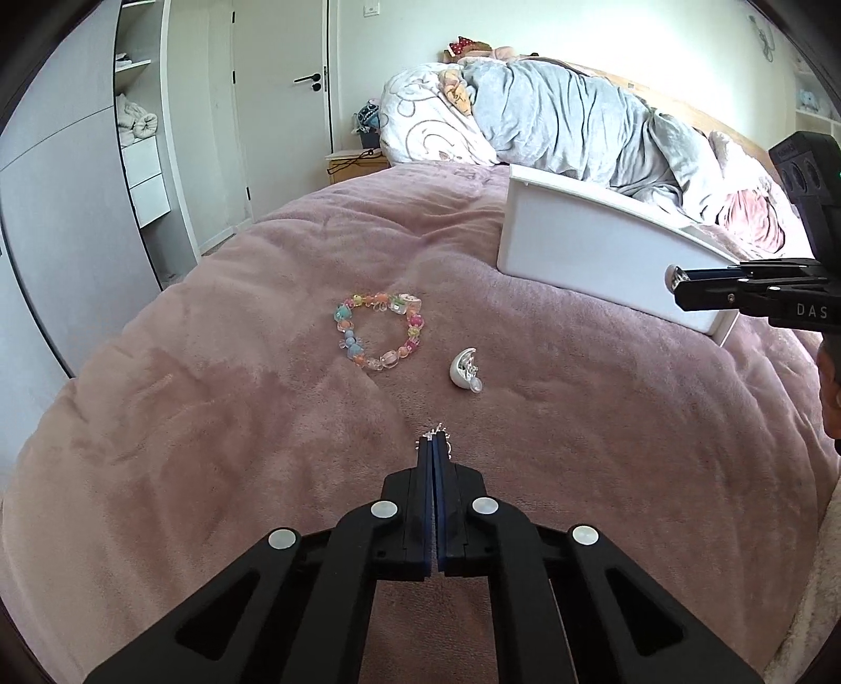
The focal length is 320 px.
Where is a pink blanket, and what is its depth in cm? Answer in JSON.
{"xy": [211, 421], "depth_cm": 15.5}
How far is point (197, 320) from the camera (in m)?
0.211
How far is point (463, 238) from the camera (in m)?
0.354
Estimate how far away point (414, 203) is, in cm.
40.5
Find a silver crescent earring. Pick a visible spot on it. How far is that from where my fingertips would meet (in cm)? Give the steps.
Where the fingertips would meet: pixel (423, 448), depth ≈ 13.1 cm
Silver crescent earring: pixel (465, 369), depth ≈ 20.2 cm
Ahead = object depth - fingertip depth = 20.2 - 13.1 = 7.1 cm
Right of the fingertips ≈ 2.6 cm
Down from the fingertips ≈ -3.1 cm
Straight-line distance = √(ahead² + right² + down²) = √(7.1² + 2.6² + (-3.1)²) = 8.2 cm
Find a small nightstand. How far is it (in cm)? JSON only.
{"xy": [358, 161], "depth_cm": 119.0}
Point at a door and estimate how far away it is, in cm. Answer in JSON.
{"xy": [284, 106], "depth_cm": 134.1}
